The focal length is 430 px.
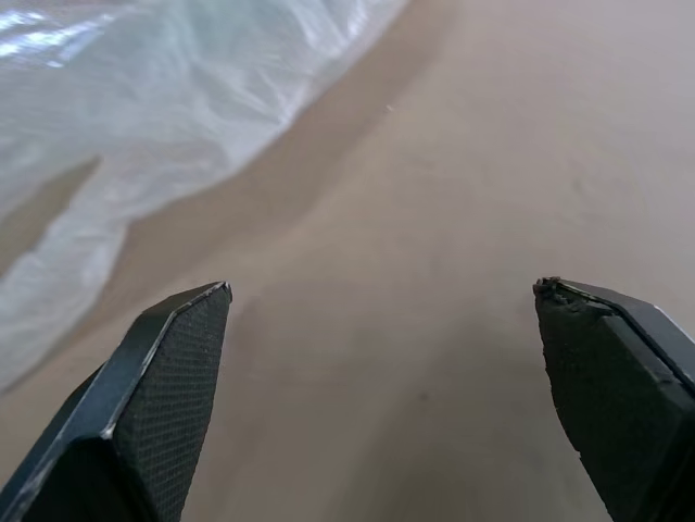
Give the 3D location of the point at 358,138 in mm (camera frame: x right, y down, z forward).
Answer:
(6, -44, 155)

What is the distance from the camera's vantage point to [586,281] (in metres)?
0.105

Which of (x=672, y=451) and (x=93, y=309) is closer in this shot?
(x=672, y=451)

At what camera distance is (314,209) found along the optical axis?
5.29 inches

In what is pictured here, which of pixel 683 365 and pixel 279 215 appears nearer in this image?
pixel 683 365

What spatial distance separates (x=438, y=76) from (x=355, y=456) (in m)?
0.154

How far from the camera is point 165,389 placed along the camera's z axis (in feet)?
0.222

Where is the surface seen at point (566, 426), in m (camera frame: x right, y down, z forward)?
(0.042, 0.031, 0.079)

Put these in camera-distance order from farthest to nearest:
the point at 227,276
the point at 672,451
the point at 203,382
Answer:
1. the point at 227,276
2. the point at 203,382
3. the point at 672,451

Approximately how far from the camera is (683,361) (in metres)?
0.061

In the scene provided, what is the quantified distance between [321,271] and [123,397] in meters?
0.069

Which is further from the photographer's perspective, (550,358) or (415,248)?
(415,248)

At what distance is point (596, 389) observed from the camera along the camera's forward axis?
7.4 centimetres

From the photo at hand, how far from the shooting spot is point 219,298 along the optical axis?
9.0 centimetres

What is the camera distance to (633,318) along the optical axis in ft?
0.232

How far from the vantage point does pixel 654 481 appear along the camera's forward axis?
61mm

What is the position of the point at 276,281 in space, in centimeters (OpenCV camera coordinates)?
(-1.8, 0.6, 11.7)

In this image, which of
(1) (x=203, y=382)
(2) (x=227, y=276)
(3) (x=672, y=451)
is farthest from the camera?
(2) (x=227, y=276)

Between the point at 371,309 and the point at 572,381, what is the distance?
4.7 centimetres

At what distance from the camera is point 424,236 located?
0.128 m

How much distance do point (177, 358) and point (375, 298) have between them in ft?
0.178

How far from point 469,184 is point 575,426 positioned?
83mm

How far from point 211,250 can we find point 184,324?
4.9 centimetres
